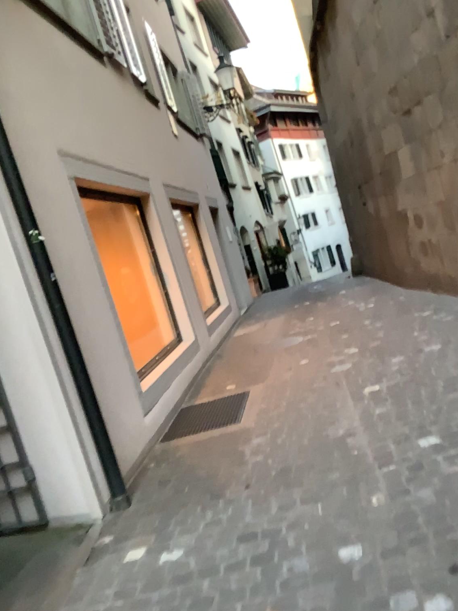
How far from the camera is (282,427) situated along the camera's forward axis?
14.4 ft

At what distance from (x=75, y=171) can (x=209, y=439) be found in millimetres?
2240

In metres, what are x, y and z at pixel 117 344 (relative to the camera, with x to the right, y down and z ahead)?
(-0.80, 0.28, 4.66)

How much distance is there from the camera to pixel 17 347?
3.56m

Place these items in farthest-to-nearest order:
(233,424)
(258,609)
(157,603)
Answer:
(233,424) > (157,603) > (258,609)

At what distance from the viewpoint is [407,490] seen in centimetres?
289

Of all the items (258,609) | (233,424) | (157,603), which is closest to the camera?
(258,609)

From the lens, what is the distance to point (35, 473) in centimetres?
366

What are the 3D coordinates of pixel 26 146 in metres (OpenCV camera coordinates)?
(-1.28, -1.00, 4.08)

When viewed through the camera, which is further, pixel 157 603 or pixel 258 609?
pixel 157 603

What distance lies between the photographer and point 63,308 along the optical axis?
383 cm

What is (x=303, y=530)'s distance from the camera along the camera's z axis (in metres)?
2.81

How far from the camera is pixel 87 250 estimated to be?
4.55 m

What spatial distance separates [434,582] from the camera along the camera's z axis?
2187mm

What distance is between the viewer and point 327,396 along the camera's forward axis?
15.7ft

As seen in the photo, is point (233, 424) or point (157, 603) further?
point (233, 424)

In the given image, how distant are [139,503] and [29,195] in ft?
6.37

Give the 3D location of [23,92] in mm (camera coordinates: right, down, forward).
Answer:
(-1349, -1402, 4251)

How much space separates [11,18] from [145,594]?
3818 mm

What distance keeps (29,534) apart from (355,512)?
76.8 inches

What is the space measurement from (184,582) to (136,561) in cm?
40

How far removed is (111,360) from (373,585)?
2.67 m
